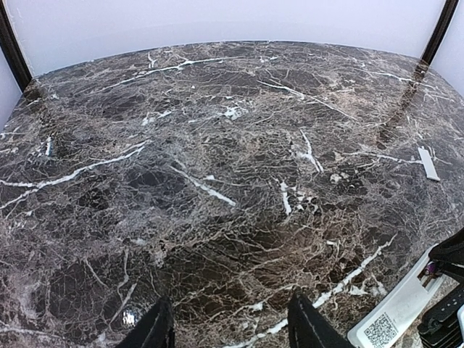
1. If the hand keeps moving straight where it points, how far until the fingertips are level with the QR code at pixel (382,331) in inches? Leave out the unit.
0.9
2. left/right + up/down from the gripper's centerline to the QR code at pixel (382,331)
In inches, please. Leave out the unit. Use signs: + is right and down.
5.1, 3.7
